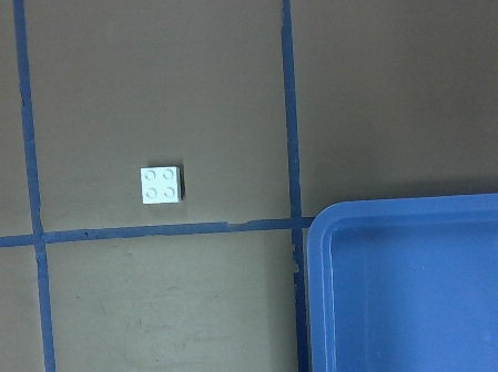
Moving the tray at pixel (459, 338) over to the block at pixel (162, 184) requires a horizontal shift in the frame to the left.
Vertical direction in the photo, the block at pixel (162, 184) to the tray at pixel (459, 338): down.
